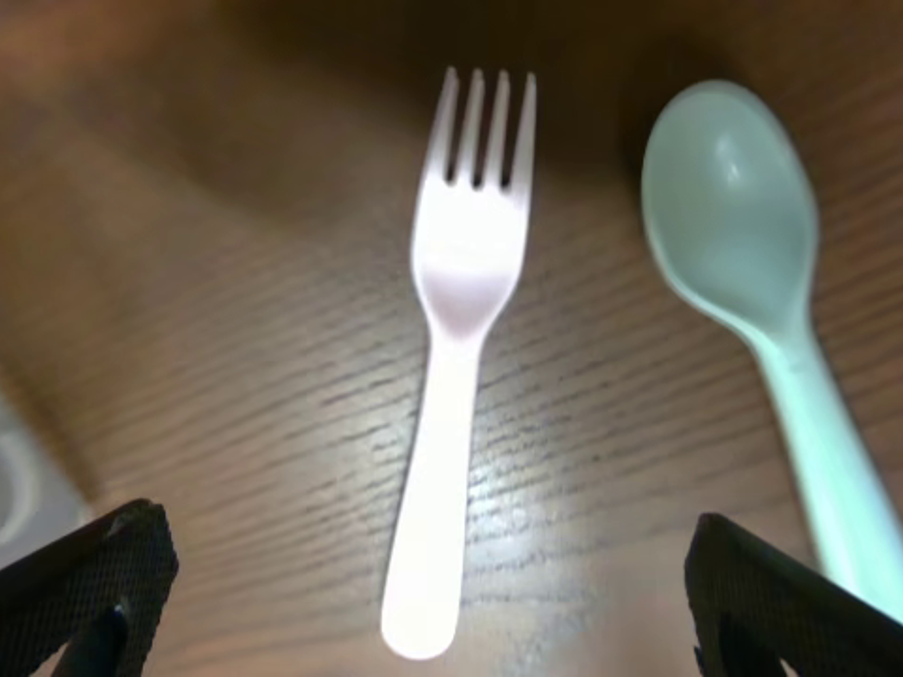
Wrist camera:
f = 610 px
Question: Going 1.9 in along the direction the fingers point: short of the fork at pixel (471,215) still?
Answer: Yes

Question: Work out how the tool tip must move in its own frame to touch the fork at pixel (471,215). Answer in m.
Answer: Shift 0.011 m right, 0.039 m up and 0.065 m forward.

